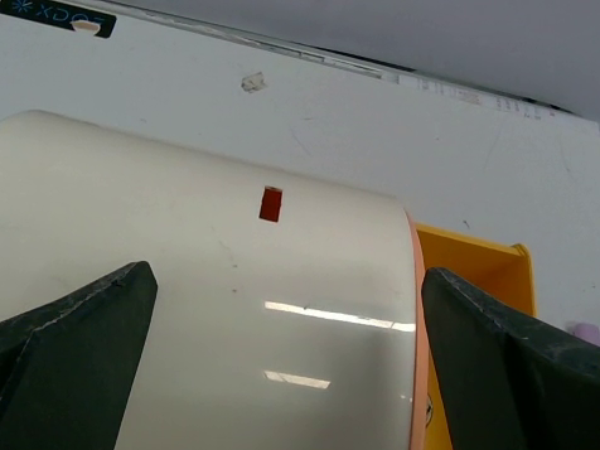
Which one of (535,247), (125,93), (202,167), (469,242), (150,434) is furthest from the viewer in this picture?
(535,247)

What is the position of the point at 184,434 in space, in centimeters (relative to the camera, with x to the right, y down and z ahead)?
(-3.2, 5.9, 13.9)

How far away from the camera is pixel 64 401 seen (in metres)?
0.098

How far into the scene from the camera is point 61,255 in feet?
0.495

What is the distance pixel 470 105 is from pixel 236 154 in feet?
0.982

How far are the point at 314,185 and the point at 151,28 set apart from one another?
411 mm

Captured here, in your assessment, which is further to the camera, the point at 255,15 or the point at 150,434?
the point at 255,15

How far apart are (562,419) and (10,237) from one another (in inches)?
5.94

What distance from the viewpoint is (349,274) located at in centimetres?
17.0

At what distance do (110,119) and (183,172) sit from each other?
31.9 centimetres

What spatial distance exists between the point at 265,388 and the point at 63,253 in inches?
2.90

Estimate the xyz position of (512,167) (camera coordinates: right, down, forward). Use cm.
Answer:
(24.3, -6.6, 56.2)

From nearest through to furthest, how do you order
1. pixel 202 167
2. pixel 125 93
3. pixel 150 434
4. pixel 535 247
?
pixel 150 434, pixel 202 167, pixel 125 93, pixel 535 247

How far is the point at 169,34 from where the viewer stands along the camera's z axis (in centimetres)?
52.5

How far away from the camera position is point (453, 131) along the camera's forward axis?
1.849ft

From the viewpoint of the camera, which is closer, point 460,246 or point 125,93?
point 460,246

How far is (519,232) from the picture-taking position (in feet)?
1.710

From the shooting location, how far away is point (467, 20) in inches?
21.46

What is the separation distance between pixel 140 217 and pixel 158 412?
2.45 inches

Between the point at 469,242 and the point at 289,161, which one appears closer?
the point at 469,242

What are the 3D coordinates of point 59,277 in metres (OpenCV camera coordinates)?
(-0.072, 0.016, 0.147)

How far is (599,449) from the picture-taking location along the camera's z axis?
62 millimetres

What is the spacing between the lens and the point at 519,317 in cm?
10.2
